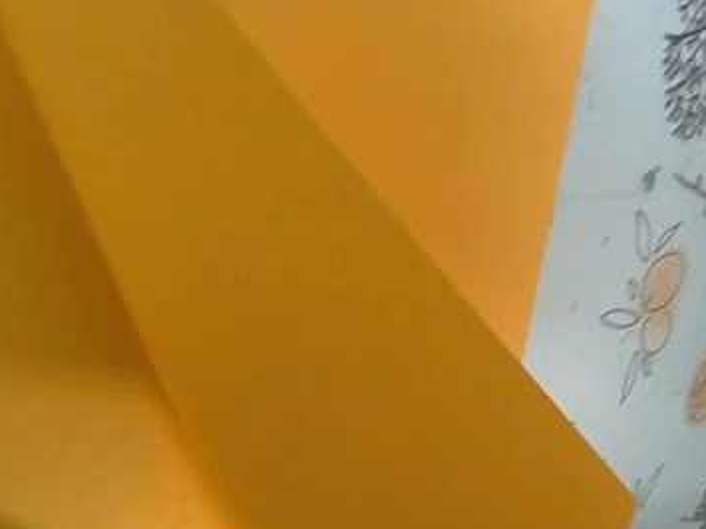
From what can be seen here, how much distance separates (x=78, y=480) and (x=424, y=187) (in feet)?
0.179

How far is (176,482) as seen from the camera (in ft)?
0.294

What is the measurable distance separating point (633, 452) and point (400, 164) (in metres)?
0.091

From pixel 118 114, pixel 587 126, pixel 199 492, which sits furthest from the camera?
pixel 587 126

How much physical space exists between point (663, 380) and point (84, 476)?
0.115m

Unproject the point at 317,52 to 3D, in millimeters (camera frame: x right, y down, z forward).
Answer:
(-4, -23, 87)

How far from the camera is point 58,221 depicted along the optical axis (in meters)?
0.074

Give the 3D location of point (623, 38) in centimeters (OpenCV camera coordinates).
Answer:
(3.9, -3.3, 11.9)

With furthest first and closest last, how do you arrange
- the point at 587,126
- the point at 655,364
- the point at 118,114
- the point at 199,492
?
the point at 655,364
the point at 587,126
the point at 199,492
the point at 118,114

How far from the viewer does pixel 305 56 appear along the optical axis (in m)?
0.086

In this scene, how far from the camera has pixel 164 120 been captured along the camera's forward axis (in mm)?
73

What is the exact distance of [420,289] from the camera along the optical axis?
8.4cm

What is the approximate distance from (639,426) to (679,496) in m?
0.033

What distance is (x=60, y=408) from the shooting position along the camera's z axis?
0.258 feet

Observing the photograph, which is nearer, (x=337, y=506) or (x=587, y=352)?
(x=337, y=506)

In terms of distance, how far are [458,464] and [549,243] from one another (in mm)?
45

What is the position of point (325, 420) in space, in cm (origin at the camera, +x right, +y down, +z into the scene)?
(-0.3, 1.7, 8.5)

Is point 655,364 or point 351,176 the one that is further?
point 655,364

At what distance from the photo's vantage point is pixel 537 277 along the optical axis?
0.397ft

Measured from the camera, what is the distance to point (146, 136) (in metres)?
0.073

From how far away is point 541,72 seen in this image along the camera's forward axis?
4.28 inches

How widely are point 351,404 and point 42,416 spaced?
3.2cm
